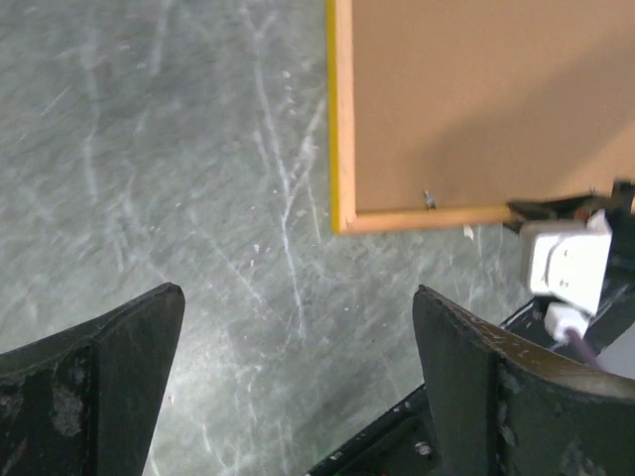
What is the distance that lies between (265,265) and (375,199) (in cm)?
11.3

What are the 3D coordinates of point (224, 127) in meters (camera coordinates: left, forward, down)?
(0.073, 0.339, -0.087)

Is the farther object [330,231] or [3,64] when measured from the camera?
[330,231]

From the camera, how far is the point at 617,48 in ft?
1.531

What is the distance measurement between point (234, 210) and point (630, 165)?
453mm

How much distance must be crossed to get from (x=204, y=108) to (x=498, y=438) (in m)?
0.312

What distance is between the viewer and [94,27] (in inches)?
11.81

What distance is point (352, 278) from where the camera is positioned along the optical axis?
0.393 metres

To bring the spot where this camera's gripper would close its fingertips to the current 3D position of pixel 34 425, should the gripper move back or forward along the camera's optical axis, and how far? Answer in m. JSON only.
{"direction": "back", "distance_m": 0.079}

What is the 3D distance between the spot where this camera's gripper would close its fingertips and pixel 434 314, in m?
0.049

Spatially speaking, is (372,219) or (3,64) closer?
(3,64)

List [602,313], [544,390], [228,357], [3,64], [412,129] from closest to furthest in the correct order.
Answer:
1. [544,390]
2. [3,64]
3. [228,357]
4. [412,129]
5. [602,313]

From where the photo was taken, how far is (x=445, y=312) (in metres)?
0.113

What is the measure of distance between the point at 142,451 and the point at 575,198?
1.258 feet

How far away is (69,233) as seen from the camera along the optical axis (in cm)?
31.0

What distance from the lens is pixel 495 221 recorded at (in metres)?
0.428

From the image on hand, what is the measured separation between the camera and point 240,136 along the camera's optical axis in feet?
1.128

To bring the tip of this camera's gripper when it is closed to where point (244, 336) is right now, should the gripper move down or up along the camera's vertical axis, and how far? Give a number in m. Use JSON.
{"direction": "down", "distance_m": 0.066}

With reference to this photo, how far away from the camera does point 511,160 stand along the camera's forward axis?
43.0 centimetres

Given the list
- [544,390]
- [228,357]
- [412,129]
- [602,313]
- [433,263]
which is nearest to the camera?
[544,390]

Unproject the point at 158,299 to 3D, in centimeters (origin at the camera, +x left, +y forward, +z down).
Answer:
(4.7, 12.5, 1.8)

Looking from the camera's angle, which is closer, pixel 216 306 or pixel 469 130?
pixel 216 306

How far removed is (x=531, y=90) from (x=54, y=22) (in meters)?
0.421

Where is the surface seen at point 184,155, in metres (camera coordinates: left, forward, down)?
(0.103, 0.331, -0.064)

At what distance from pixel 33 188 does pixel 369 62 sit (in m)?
0.280

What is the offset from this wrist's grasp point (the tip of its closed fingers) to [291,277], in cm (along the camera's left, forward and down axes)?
(1.5, 22.3, 1.6)

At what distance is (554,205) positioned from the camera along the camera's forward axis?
0.385 meters
